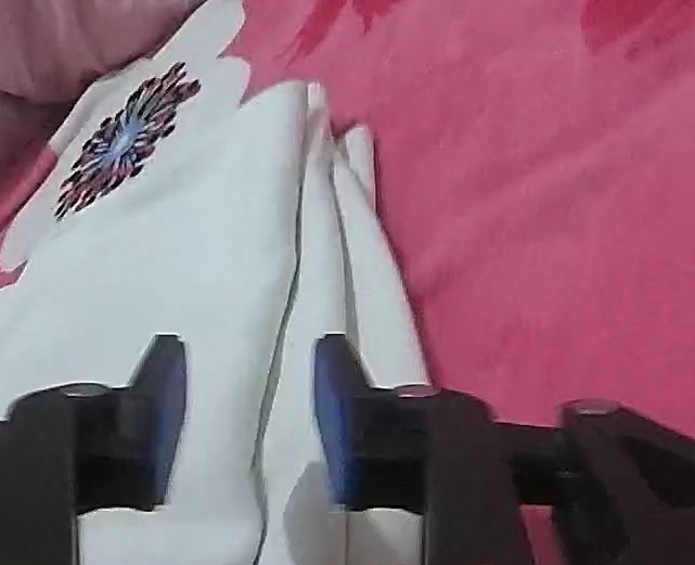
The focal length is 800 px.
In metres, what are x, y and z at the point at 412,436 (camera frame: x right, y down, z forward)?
(0.008, 0.019, 0.097)

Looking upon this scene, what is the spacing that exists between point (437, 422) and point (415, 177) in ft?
0.608

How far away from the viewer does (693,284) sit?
0.169 m

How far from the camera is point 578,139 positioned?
22.9cm

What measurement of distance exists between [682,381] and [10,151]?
0.601 metres

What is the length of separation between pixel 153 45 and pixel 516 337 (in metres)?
0.479

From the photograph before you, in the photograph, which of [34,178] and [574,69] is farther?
[34,178]

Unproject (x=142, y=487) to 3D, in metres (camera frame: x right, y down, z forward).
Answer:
(-0.024, 0.025, 0.094)

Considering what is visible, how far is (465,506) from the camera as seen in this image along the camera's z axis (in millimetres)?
76

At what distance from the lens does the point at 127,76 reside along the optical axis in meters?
0.594

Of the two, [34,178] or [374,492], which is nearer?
[374,492]

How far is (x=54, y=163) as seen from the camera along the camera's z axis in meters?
0.586

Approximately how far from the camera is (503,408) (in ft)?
0.603

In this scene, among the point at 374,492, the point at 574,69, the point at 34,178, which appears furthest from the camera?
the point at 34,178

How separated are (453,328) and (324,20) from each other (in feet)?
0.897

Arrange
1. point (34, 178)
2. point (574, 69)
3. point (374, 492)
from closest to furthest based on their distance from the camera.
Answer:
point (374, 492) < point (574, 69) < point (34, 178)

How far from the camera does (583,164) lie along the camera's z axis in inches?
8.63

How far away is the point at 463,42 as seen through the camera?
31.7cm

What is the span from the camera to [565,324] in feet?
0.617

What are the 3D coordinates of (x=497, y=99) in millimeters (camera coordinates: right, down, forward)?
(52, -62, 274)

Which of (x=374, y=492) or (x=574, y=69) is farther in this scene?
(x=574, y=69)

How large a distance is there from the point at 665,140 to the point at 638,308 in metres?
0.054

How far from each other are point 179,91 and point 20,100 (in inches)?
7.32
